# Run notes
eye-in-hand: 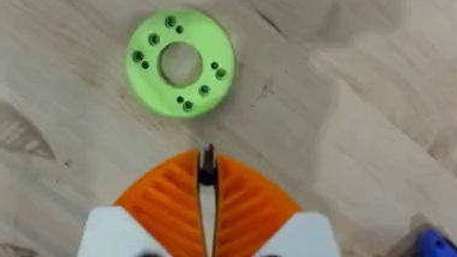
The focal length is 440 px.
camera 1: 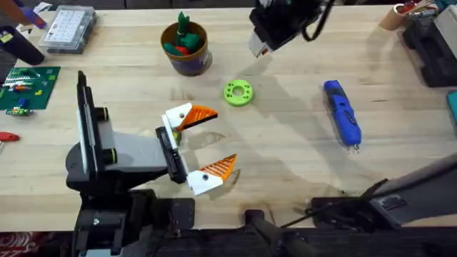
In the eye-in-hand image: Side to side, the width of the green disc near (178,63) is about 3.4in.
